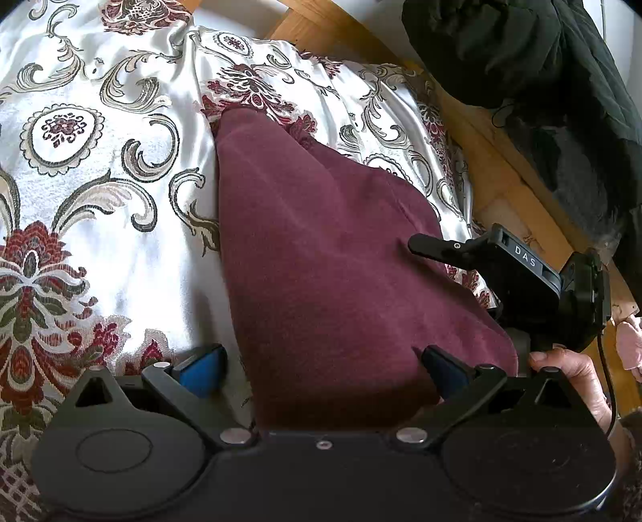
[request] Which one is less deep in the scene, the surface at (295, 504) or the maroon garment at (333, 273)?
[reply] The surface at (295, 504).
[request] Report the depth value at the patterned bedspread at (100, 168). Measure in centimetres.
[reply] 14.5 cm.
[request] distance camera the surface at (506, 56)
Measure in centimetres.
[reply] 27.8 cm.
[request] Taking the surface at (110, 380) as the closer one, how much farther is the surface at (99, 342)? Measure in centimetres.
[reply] 3.5 cm.
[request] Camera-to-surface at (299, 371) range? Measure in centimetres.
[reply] 12.8 cm.
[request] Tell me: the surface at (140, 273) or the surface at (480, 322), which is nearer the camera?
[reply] The surface at (140, 273).
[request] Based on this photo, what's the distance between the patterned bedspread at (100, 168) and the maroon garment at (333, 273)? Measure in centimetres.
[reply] 16.3 cm.
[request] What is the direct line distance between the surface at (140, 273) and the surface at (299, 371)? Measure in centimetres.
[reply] 9.9 cm.
